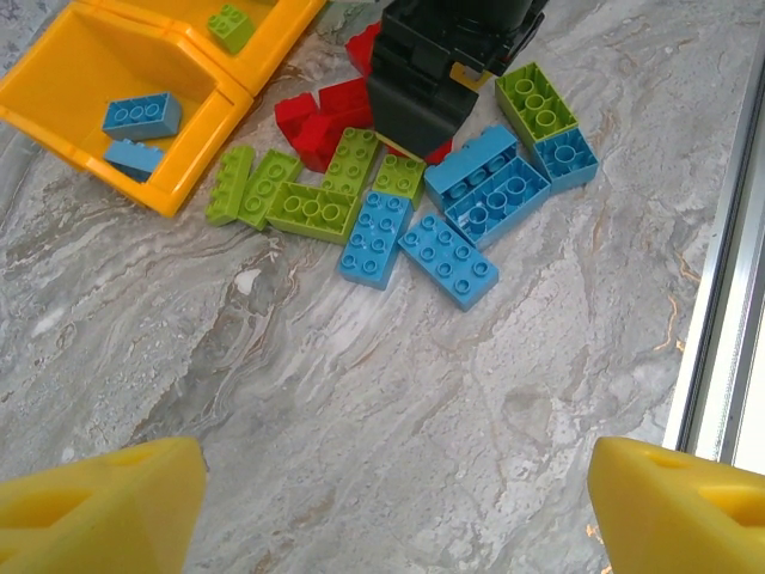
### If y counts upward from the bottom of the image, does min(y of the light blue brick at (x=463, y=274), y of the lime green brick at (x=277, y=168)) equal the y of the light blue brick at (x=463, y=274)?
yes

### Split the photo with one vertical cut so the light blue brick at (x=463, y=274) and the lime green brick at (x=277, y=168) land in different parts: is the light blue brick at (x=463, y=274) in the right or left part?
right

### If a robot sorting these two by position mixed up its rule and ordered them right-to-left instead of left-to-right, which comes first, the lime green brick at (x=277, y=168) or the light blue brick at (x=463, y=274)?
the light blue brick

